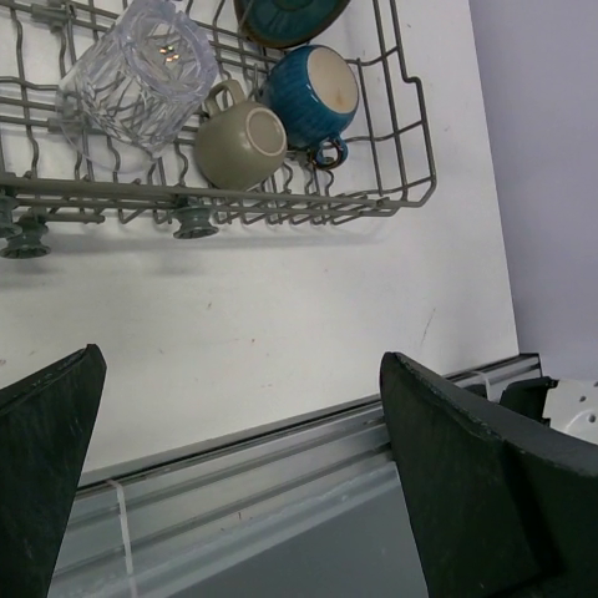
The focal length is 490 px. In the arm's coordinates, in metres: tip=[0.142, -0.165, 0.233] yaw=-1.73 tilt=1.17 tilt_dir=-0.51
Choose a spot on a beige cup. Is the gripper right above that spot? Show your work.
Beige cup: at (241, 142)
Going straight down, the gripper lands at: (37, 368)
Error right in the image ≈ 0.116 m
Error up in the image ≈ 0.174 m
Image right, in the arm's axes = (cos(yaw), sin(yaw)) = (cos(-1.73), sin(-1.73)) = (-0.159, -0.987)
Image up, in the arm's axes = (-sin(yaw), cos(yaw)) = (0.987, -0.159)
Move = error right × image right + error up × image up = 0.116 × (-0.159, -0.987) + 0.174 × (0.987, -0.159) = (0.153, -0.142) m
New position = tip + move = (0.142, -0.165) + (0.153, -0.142) = (0.295, -0.307) m
Distance to move = √(0.153² + (-0.142)²) = 0.209 m
Lined up (within 0.02 m)? 0.209 ≥ 0.02, so no
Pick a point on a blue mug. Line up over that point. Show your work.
Blue mug: at (309, 87)
Going straight down, the gripper lands at: (37, 368)
Error right in the image ≈ 0.176 m
Error up in the image ≈ 0.239 m
Image right, in the arm's axes = (cos(yaw), sin(yaw)) = (cos(-1.73), sin(-1.73)) = (-0.159, -0.987)
Image up, in the arm's axes = (-sin(yaw), cos(yaw)) = (0.987, -0.159)
Move = error right × image right + error up × image up = 0.176 × (-0.159, -0.987) + 0.239 × (0.987, -0.159) = (0.208, -0.212) m
New position = tip + move = (0.142, -0.165) + (0.208, -0.212) = (0.350, -0.377) m
Distance to move = √(0.208² + (-0.212)²) = 0.297 m
Lined up before moving (within 0.02 m)? 0.297 ≥ 0.02, so no
